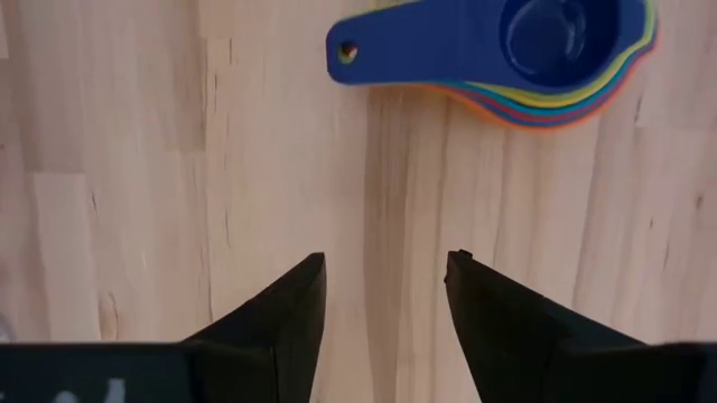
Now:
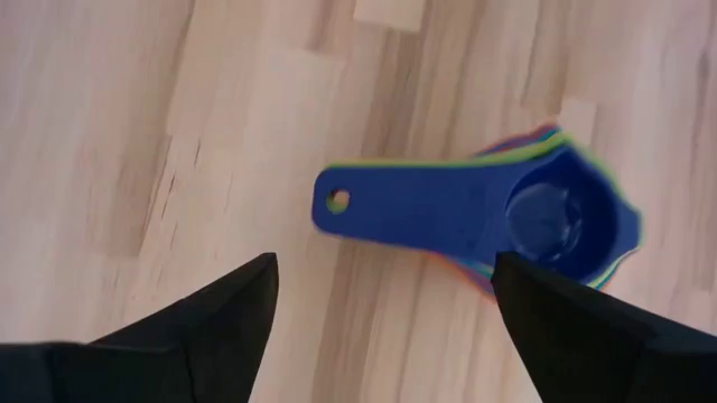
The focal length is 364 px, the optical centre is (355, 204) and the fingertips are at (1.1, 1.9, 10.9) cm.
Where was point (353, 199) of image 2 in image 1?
[361, 48]
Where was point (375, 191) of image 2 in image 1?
[379, 38]
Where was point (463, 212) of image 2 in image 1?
[458, 39]
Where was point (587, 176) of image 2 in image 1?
out of view
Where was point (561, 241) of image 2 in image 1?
[566, 50]
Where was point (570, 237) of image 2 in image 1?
[575, 45]
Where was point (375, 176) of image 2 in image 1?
[376, 22]
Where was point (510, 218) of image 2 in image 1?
[512, 35]
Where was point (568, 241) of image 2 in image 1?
[573, 48]
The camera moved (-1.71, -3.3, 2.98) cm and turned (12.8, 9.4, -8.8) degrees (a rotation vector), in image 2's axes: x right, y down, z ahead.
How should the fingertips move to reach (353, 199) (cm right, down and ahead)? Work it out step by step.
Same point in image 1: (361, 48)
Lens distortion: small
Corrected for the turn = (361, 48) rotated by (-12.8, -9.4, 8.8) degrees = (319, 135)
Shift in y = 135 - 199 = -64 px
Pixels from centre = 135 - 204 = -69 px
Depth = (focal length · move down - pixels from centre · move ahead) / shift = (364 · (-3.3) - (-69) · 2.98) / (-64) = (-1201.2 - (-205.62)) / (-64) = -995.58 / (-64) = 15.6 cm
Right of the camera = (x - centre x) · depth / focal length = (353 - 355) · 15.6 / 364 = -0.1 cm
Down from the camera = (y - centre y) · depth / focal length = (199 - 204) · 15.6 / 364 = -0.2 cm
Offset = (right, down, depth) - fingertips = (-0.1, -0.2, 15.6) - (1.1, 1.9, 10.9) = (-1.2, -2.1, 4.7) cm
If I closed now, would that point be between the fingertips? no
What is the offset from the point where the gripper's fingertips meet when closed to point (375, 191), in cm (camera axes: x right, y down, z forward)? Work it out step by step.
Same point in image 1: (379, 38)
Lens distortion: small
Corrected for the turn = (379, 38) rotated by (-12.8, -9.4, 8.8) degrees = (337, 129)
Shift in y = 129 - 191 = -62 px
Pixels from centre = 129 - 204 = -75 px
Depth = (focal length · move down - pixels from centre · move ahead) / shift = (364 · (-3.3) - (-75) · 2.98) / (-62) = (-1201.2 - (-223.5)) / (-62) = -977.7 / (-62) = 15.8 cm
Right of the camera = (x - centre x) · depth / focal length = (375 - 355) · 15.8 / 364 = 0.9 cm
Down from the camera = (y - centre y) · depth / focal length = (191 - 204) · 15.8 / 364 = -0.6 cm
Offset = (right, down, depth) - fingertips = (0.9, -0.6, 15.8) - (1.1, 1.9, 10.9) = (-0.2, -2.5, 4.9) cm
If I closed now, would that point be between the fingertips? no
